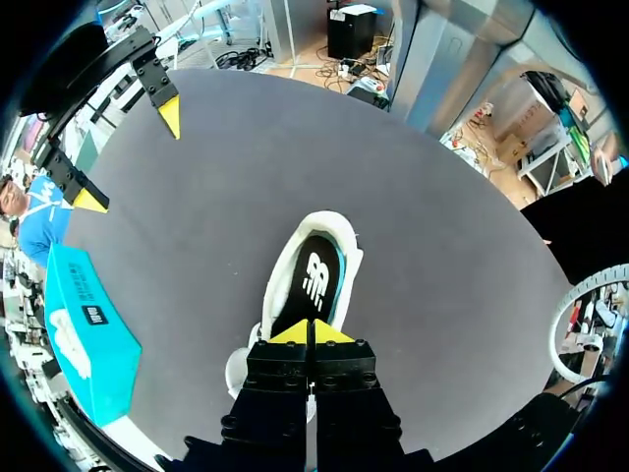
Tell me which of pixel (384, 112) and pixel (417, 345) sits nearer to the lens. Use a full sentence.
Answer:
Between pixel (417, 345) and pixel (384, 112), the nearer to the camera turns out to be pixel (417, 345).
Tell me which of pixel (432, 354) and pixel (178, 298) sits nearer to the lens. Use a full sentence.
Answer:
Between pixel (178, 298) and pixel (432, 354), the nearer to the camera turns out to be pixel (432, 354).
how far between pixel (432, 354) and pixel (244, 324)
Tell me briefly.
Answer:
From pixel (432, 354) to pixel (244, 324) it is 28.8 centimeters.
From this vantage point, how far off is pixel (200, 400)? Tell me briefly.
Answer:
The photo places pixel (200, 400) at a depth of 24.4 centimeters.
